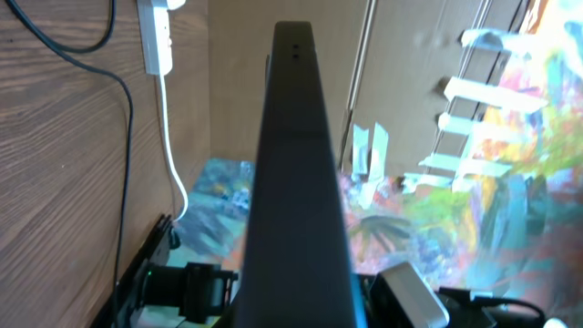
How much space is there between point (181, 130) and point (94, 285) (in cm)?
37.6

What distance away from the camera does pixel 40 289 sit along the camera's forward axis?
298 millimetres

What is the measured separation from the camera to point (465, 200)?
1.087 meters

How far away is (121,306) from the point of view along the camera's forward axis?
0.432 meters

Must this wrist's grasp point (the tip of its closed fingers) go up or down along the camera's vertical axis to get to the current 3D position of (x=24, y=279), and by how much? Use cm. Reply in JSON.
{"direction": "down", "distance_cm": 7.4}

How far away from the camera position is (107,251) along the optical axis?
41.4cm

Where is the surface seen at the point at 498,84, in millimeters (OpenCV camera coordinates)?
(633, -246, 898)

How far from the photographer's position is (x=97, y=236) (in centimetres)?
38.8

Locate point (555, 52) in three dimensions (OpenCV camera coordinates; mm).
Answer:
(768, -327, 857)

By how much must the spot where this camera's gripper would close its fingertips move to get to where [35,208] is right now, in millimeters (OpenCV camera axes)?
(-245, 8, 185)

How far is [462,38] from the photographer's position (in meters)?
0.835

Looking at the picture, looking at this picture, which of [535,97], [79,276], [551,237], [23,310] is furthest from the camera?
[551,237]

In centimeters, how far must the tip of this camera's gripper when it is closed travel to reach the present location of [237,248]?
116.1

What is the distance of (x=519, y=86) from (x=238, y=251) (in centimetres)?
113.7

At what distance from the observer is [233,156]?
1.003 m

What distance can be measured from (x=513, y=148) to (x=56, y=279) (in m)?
1.233

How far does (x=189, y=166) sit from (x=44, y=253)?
47.1 cm

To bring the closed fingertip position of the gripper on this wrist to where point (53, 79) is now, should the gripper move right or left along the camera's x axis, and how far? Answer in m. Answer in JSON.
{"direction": "left", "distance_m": 0.234}

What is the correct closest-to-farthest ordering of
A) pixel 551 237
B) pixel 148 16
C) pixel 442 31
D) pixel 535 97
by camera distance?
pixel 148 16, pixel 442 31, pixel 535 97, pixel 551 237

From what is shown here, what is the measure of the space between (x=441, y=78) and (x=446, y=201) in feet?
1.509

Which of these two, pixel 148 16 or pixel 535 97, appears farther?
pixel 535 97

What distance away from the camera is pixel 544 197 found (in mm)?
1096

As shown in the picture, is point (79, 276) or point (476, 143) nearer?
point (79, 276)

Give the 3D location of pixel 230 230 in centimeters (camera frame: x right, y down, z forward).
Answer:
(-24.3, 25.6, 115.6)

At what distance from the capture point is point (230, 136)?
967 mm

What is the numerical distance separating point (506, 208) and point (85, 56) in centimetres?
133.3
